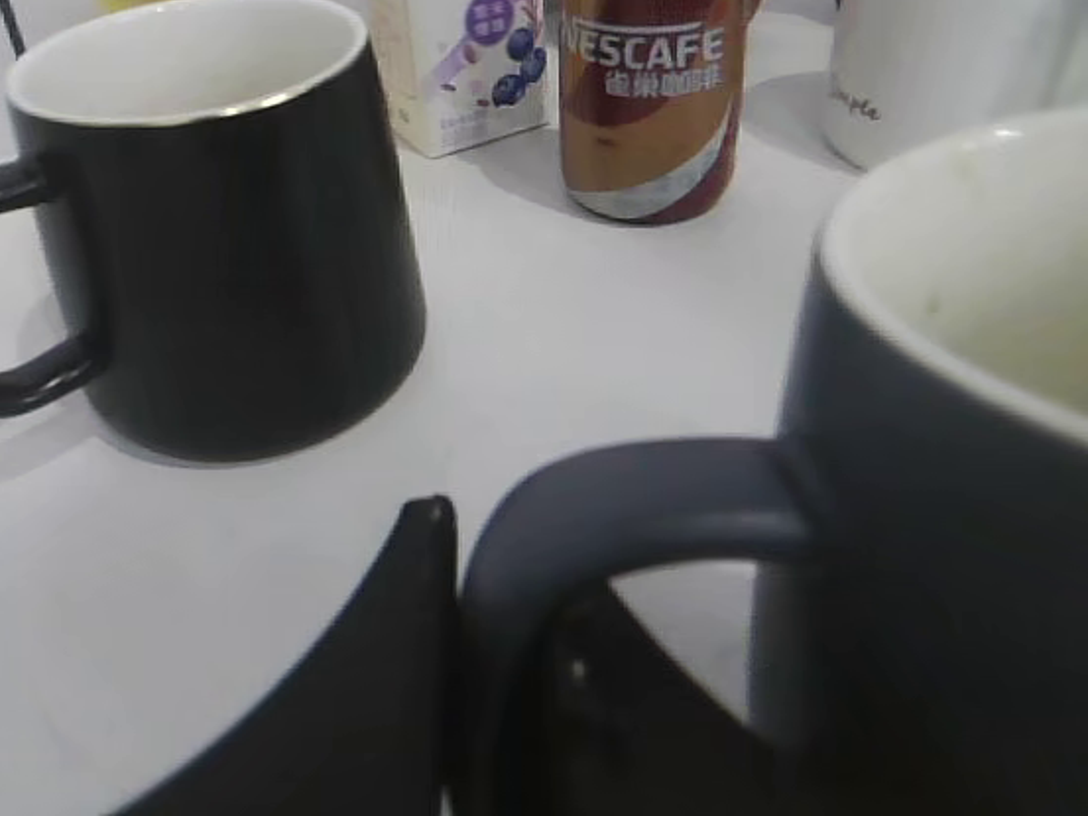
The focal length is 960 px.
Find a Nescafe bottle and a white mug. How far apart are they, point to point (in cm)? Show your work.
Nescafe bottle: at (652, 34), depth ≈ 27.5 cm
White mug: at (963, 18), depth ≈ 28.5 cm
Difference in the image plane ≈ 9.3 cm
Depth difference = 28.5 - 27.5 = 1.0 cm
Total distance = √(difference in the image plane² + depth difference²) = √(9.3² + 1.0²) = 9.4 cm
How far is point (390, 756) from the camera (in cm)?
6.7
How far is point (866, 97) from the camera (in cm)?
31.9
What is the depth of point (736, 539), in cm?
8.1
